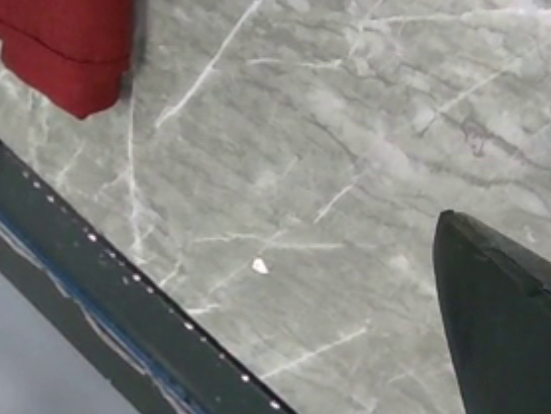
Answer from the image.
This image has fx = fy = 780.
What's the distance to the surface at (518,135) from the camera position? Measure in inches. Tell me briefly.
In camera coordinates, the surface at (518,135) has a depth of 9.7 inches.

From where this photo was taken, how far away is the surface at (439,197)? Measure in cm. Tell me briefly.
From the viewpoint of this photo, the surface at (439,197) is 27.7 centimeters away.

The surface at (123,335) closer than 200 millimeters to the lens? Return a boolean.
false

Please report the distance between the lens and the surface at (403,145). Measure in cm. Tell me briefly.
From where the picture was taken, the surface at (403,145) is about 27.7 centimeters away.

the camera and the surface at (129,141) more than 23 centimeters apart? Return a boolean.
true

